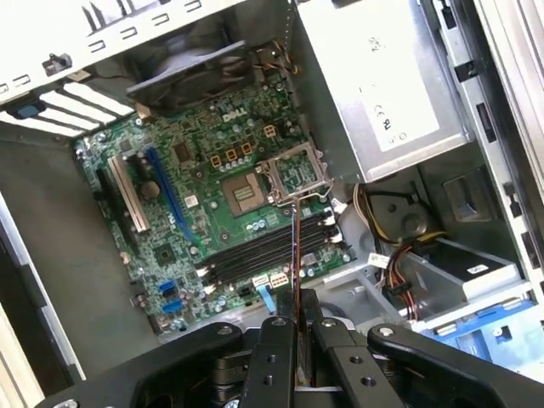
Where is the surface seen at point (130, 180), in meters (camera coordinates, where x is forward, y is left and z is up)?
(0.373, 0.158, 0.030)

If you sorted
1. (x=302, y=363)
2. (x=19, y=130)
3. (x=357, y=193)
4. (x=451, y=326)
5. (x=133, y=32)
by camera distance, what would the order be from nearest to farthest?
(x=302, y=363), (x=133, y=32), (x=451, y=326), (x=19, y=130), (x=357, y=193)

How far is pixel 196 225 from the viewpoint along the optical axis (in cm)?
37.5

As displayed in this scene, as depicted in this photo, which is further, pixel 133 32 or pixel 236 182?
pixel 236 182

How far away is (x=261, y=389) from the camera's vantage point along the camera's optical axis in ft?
0.250

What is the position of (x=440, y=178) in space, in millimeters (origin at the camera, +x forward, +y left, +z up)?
(341, -172, 30)

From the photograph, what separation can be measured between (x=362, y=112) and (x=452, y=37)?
0.072m

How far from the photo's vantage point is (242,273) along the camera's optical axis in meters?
0.379

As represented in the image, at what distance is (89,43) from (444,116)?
238mm

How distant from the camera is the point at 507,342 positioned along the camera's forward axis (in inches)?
9.02

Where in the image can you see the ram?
(295, 247)

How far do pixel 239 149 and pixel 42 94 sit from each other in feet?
0.604

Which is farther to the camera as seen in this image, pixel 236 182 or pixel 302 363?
pixel 236 182

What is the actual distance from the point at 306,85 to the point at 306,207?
13.5 centimetres

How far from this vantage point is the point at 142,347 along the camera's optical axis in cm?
35.8

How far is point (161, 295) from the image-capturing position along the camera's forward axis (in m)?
0.386

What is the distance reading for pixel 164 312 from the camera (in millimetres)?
385

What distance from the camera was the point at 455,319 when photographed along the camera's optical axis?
0.781 feet
